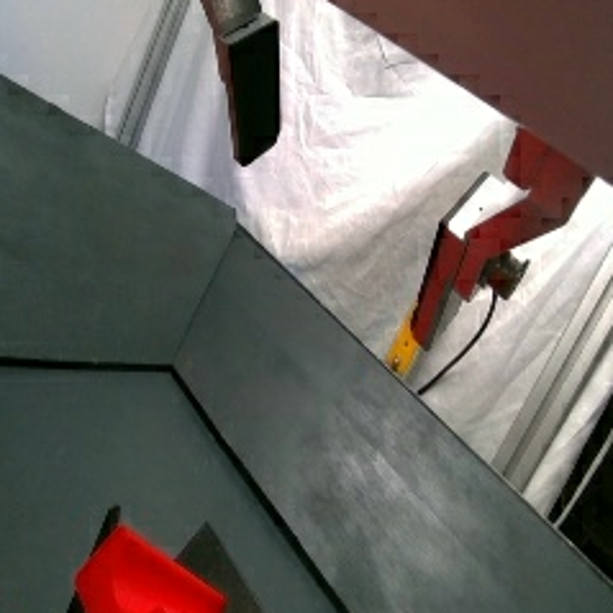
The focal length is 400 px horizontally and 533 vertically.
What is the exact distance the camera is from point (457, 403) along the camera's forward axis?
569 mm

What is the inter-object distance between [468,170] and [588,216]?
0.160 metres

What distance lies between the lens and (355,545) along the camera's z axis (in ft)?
1.345

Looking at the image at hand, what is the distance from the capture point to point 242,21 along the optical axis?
118mm

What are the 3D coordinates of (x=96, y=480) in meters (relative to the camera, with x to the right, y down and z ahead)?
(-0.174, 0.109, 0.331)

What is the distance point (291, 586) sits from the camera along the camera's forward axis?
37.5 centimetres

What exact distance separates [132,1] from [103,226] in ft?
2.161

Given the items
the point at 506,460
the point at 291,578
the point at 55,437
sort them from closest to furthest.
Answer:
the point at 55,437, the point at 291,578, the point at 506,460

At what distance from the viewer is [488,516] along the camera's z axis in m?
0.427

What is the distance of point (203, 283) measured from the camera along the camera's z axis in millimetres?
586

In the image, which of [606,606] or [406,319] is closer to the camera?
[606,606]

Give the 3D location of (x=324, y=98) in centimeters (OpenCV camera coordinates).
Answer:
(3.3, -28.4, 72.9)

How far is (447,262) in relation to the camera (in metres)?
0.110

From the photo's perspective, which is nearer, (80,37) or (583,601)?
(583,601)

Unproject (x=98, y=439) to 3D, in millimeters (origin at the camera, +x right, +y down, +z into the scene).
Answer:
(-190, 92, 366)

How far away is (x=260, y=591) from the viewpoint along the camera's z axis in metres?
0.349

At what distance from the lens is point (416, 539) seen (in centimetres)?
41.4

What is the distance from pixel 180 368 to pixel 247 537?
200mm

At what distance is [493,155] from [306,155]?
12.14 inches

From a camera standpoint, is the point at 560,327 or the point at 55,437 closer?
the point at 55,437

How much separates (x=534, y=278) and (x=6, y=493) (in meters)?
0.593

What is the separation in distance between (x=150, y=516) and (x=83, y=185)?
27.8 cm

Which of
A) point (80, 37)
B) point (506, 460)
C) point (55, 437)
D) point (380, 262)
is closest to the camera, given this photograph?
point (55, 437)
